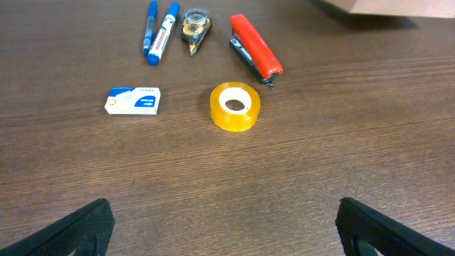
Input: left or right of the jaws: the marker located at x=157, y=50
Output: left
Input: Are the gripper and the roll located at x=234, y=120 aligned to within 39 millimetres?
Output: yes
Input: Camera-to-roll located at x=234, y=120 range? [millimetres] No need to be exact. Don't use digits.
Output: two hundred thirty-five millimetres
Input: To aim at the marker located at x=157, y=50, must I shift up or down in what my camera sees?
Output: up
